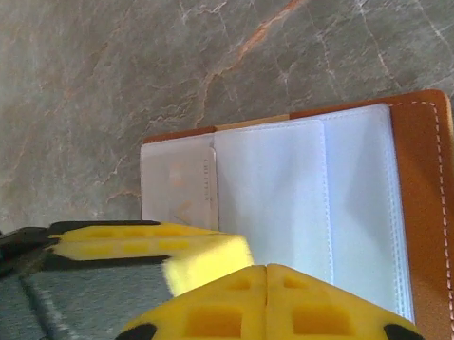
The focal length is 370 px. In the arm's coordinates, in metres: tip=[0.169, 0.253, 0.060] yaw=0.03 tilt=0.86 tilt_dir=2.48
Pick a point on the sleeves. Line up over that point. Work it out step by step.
Sleeves: at (303, 195)
Going straight down, the gripper lands at: (348, 255)
Offset right in the picture ≈ -0.017 m
Offset up in the picture ≈ 0.020 m
Picture right, in the arm's axes = (cos(yaw), sin(yaw)) = (cos(0.03), sin(0.03)) = (1.000, 0.030)
Picture up, in the arm's axes = (-sin(yaw), cos(yaw)) = (-0.030, 1.000)
Move = offset right * picture right + offset up * picture up = -0.017 * (1.000, 0.030) + 0.020 * (-0.030, 1.000) = (-0.018, 0.019) m
Target = tip + move = (0.169, 0.253) + (-0.018, 0.019) = (0.151, 0.272) m
Distance to move = sqrt((-0.018)^2 + 0.019^2) = 0.026 m
Lined up already (within 0.02 m)? 0.026 >= 0.02, so no
